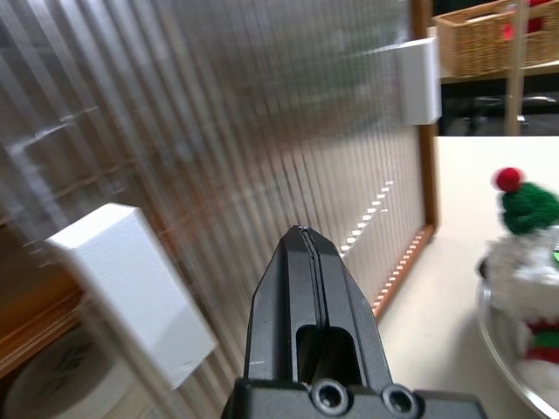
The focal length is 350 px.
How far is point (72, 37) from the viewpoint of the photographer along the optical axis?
9.8cm

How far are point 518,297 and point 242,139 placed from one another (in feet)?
0.57

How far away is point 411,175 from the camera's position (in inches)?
11.83

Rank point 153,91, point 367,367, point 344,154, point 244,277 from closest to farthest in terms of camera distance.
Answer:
point 367,367 → point 153,91 → point 244,277 → point 344,154

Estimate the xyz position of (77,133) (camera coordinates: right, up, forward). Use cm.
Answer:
(-5.7, 2.2, 9.6)

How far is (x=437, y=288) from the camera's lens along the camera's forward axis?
298 millimetres

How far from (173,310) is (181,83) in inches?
3.10

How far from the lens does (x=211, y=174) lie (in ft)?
0.45

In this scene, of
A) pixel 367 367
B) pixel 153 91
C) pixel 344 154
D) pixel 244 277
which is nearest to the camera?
pixel 367 367

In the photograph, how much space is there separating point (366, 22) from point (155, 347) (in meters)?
0.21

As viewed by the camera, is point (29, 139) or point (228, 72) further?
point (228, 72)

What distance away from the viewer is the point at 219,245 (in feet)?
0.47

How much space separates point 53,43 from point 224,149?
6.5 centimetres

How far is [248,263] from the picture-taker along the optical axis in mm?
154

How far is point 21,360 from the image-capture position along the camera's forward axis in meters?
0.10

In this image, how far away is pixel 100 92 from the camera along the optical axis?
102 millimetres

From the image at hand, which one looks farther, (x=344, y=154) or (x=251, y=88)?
(x=344, y=154)

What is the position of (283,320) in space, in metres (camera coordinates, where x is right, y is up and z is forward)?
(0.001, -0.022, 0.070)

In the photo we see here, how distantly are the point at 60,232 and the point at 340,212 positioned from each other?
0.16 m

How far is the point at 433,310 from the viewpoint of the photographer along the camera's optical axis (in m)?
0.28

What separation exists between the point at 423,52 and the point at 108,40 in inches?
8.47

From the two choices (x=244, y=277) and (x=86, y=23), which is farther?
(x=244, y=277)

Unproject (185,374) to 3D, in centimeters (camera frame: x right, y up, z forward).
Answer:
(-2.9, -5.0, 10.5)
